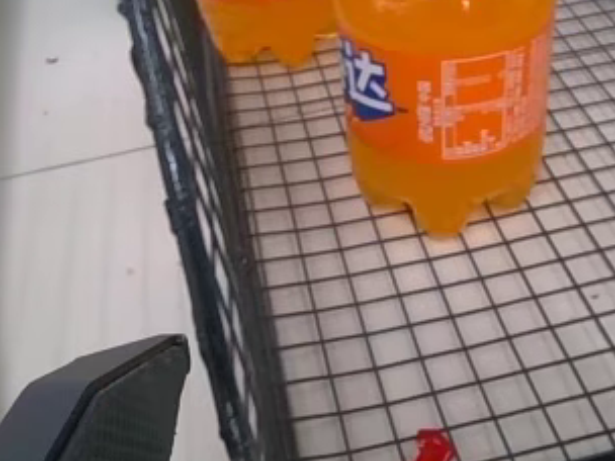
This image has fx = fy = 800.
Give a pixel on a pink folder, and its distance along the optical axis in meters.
I can't spot any pink folder.
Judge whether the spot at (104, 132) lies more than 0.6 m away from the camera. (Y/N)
N
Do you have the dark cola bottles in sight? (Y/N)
N
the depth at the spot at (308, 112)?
0.311 m
